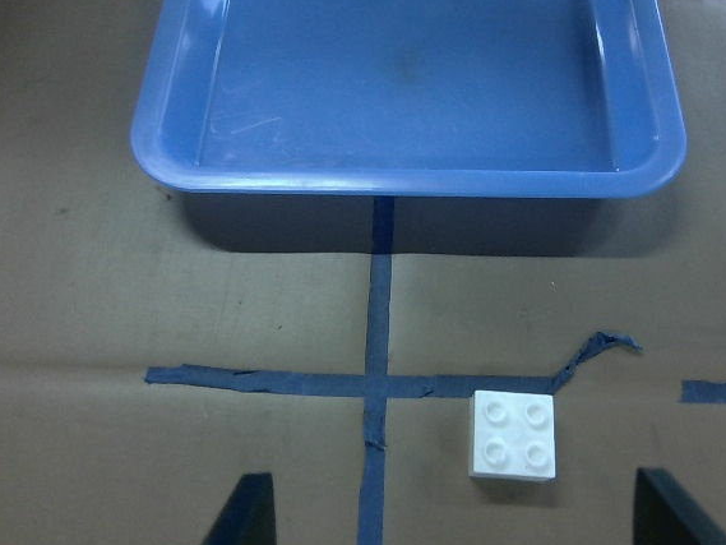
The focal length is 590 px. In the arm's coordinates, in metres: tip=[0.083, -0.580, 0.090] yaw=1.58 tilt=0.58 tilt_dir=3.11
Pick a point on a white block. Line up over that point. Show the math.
White block: pixel (513, 424)
Spot straight below the gripper: (434, 516)
Gap right in the picture: about 0.031 m
Gap up in the picture: about 0.033 m
Picture right, in the arm's axes = (cos(yaw), sin(yaw)) = (cos(1.58), sin(1.58)) = (-0.009, 1.000)
Picture up, in the arm's axes = (-sin(yaw), cos(yaw)) = (-1.000, -0.009)
Move = gap right * picture right + gap up * picture up = 0.031 * (-0.009, 1.000) + 0.033 * (-1.000, -0.009) = (-0.033, 0.031) m
Goal = tip + move = (0.083, -0.580) + (-0.033, 0.031) = (0.050, -0.549) m
Length of the move = sqrt((-0.033)^2 + 0.031^2) = 0.045 m
Lined up already (within 0.02 m)? 0.045 >= 0.02, so no
